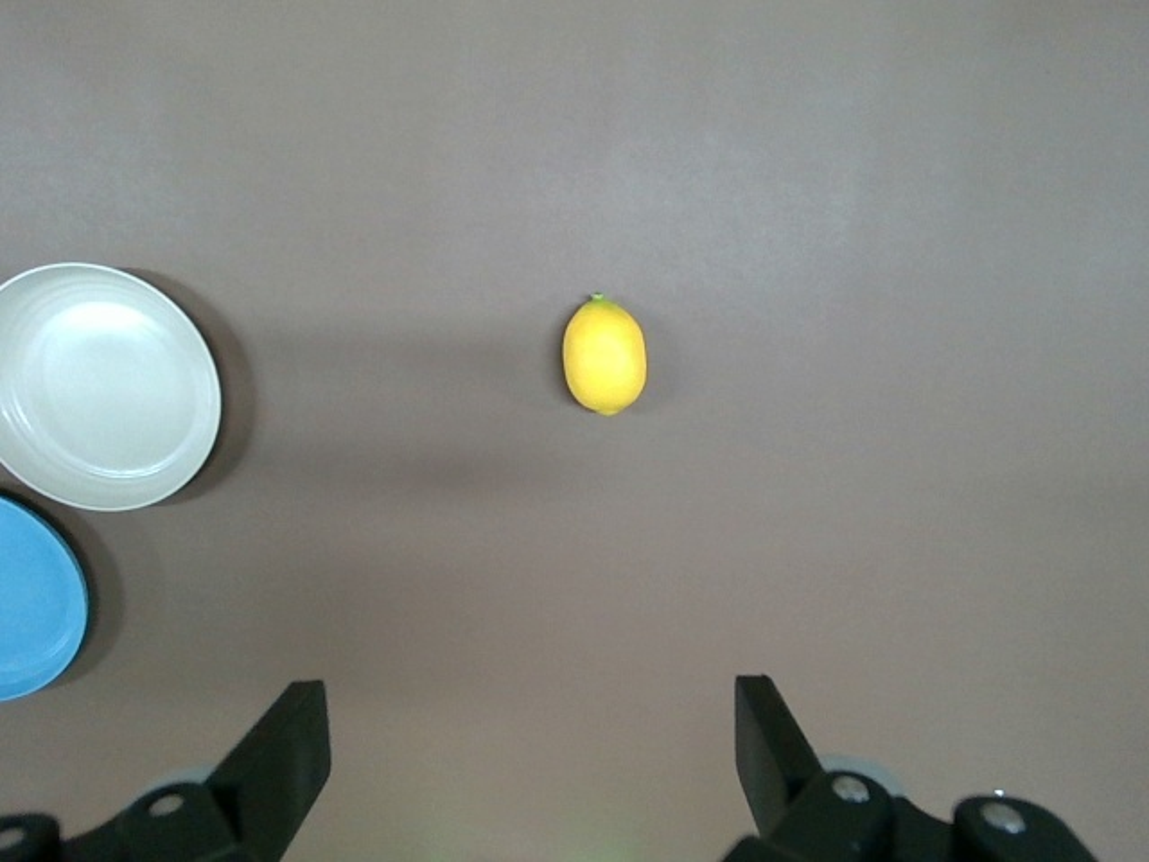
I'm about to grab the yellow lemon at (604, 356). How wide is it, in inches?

2.6 in

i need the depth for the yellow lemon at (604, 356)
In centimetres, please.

51.1 cm

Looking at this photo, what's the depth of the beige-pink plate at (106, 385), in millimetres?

548 mm

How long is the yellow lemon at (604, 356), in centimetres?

9.1 cm

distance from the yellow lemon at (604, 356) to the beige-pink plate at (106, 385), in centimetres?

39.6 cm

